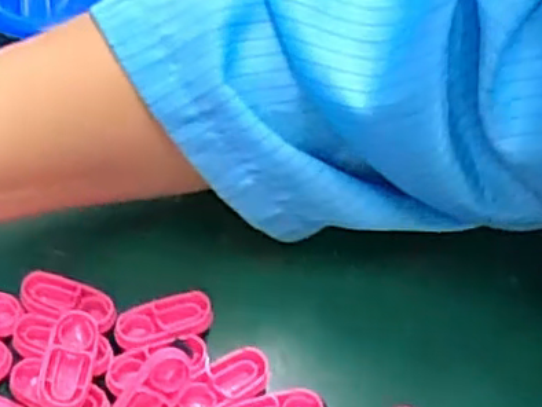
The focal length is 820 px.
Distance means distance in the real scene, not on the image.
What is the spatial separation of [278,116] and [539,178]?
86mm

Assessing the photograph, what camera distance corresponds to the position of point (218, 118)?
26.1 centimetres

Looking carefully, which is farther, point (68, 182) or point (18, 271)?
point (18, 271)

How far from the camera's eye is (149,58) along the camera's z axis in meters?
0.258

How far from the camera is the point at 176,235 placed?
1.052 ft

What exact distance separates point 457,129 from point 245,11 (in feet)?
0.259

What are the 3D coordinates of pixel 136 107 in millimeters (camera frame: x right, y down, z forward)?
(-43, -30, 260)

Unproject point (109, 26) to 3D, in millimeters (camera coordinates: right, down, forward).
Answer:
(-52, -56, 261)

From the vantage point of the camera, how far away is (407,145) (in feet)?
0.912

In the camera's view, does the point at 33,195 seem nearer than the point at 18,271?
Yes

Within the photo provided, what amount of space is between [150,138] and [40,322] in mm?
73

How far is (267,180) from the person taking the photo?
0.274 m

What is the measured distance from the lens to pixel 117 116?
259 millimetres

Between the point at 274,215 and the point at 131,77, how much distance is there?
0.224 feet

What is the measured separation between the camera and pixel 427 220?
301mm

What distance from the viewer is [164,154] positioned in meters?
0.272

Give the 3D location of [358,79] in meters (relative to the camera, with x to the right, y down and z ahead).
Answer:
(0.027, -0.039, 0.262)

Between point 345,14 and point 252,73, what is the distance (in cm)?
3.4

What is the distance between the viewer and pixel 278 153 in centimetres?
26.7

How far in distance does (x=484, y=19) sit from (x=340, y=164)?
71 mm

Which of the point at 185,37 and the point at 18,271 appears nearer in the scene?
the point at 185,37
